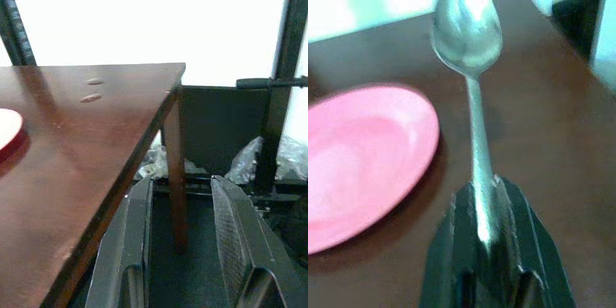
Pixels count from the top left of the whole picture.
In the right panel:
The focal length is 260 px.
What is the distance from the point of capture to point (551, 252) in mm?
70

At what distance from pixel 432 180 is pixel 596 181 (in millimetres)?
126

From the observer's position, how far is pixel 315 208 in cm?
22.4

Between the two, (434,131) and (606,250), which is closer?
(606,250)

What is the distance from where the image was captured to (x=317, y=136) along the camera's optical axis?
0.291 metres

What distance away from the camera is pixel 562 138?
21.8cm

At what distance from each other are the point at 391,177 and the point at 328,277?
0.085 metres

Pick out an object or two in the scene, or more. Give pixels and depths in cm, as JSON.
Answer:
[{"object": "spoon", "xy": [472, 77], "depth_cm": 15.7}]

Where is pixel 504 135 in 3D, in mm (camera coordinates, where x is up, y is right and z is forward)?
(17, 38, 234)

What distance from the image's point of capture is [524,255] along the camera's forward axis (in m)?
0.067

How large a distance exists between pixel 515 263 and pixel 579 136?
177mm

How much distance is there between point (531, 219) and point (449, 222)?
25mm

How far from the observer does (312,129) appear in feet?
0.983

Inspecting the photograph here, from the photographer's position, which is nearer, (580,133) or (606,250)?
(606,250)

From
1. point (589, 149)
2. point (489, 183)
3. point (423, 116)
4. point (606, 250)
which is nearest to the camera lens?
point (489, 183)

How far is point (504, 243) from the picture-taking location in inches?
3.11

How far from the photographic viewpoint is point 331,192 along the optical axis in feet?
0.763

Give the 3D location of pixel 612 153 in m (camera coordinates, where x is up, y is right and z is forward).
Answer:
(0.000, 0.115, 0.197)
